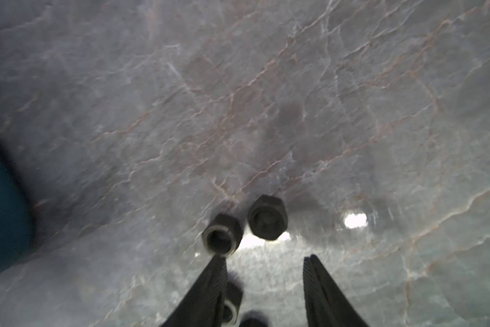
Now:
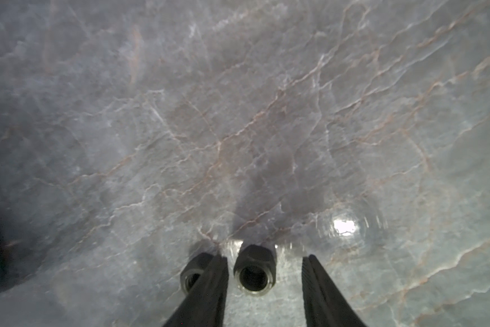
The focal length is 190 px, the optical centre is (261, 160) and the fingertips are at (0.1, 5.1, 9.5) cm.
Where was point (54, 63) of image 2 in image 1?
[78, 24]
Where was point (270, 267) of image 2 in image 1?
[282, 217]
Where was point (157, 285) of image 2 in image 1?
[174, 239]
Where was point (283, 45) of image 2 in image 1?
out of view
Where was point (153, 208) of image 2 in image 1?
[170, 162]
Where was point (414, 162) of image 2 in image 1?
[423, 103]
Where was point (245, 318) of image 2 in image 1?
[258, 270]
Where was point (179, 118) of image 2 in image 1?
[194, 71]
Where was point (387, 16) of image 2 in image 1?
out of view
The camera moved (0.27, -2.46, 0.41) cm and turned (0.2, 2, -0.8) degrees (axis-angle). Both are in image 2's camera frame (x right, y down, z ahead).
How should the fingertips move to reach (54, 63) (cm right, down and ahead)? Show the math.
In image 1: (78, 24)
Lens distortion: small
Without the rotation = (78, 24) rotated by (-0.2, -2, 0.8) degrees = (67, 18)
Shift in y = 18 - 63 = -45 px
Pixels from centre = 18 - 160 = -142 px
Depth = (focal length * move down - pixels from centre * move ahead) / shift = (190 * (-2.46) - (-142) * 0.41) / (-45) = (-467.4 - (-58.22)) / (-45) = -409.18 / (-45) = 9.1 cm
Right of the camera ≈ -10.0 cm
Down from the camera ≈ -4.3 cm
Offset = (right, down, depth) - fingertips = (-10.0, -4.3, 9.1) - (0.1, 5.1, 9.5) = (-10.1, -9.4, -0.4) cm
Between the fingers? no
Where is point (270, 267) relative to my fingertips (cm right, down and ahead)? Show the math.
In image 1: (282, 217)
Lens distortion: small
Without the rotation = (282, 217) rotated by (-0.2, -2, 0.8) degrees = (275, 218)
Shift in y = 218 - 267 = -49 px
Pixels from centre = 218 - 160 = 58 px
Depth = (focal length * move down - pixels from centre * move ahead) / shift = (190 * (-2.46) - 58 * 0.41) / (-49) = (-467.4 - 23.78) / (-49) = -491.18 / (-49) = 10.0 cm
Right of the camera ≈ 0.5 cm
Down from the camera ≈ 5.3 cm
Offset = (right, down, depth) - fingertips = (0.5, 5.3, 10.0) - (0.1, 5.1, 9.5) = (0.4, 0.2, 0.5) cm
Between the fingers? yes
